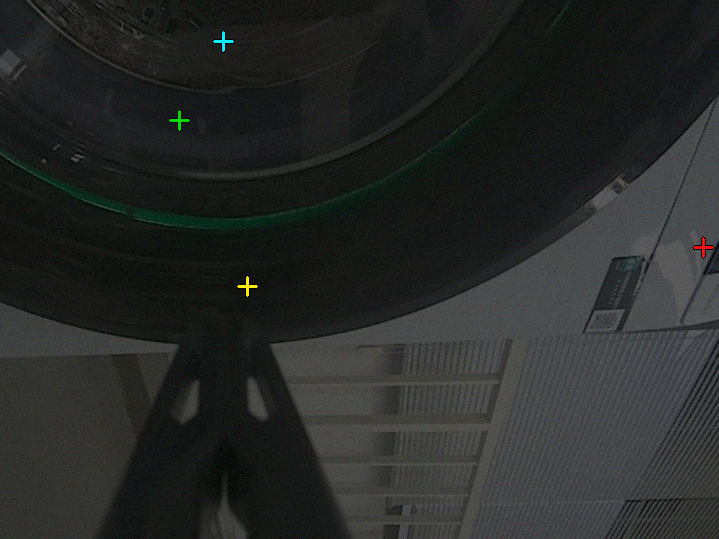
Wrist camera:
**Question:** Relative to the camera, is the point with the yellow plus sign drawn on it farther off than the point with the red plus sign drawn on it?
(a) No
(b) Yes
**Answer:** (a)

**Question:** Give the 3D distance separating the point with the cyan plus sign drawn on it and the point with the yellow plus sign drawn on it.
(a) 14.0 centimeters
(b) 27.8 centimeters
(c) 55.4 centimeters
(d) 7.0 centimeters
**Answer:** (a)

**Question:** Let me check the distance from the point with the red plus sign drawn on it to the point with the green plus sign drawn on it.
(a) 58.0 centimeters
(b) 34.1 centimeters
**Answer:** (b)

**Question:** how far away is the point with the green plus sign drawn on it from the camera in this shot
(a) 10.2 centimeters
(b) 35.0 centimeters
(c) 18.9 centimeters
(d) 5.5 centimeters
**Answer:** (b)

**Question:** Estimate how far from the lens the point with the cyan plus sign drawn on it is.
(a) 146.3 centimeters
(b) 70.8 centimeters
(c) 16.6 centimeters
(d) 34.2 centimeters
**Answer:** (d)

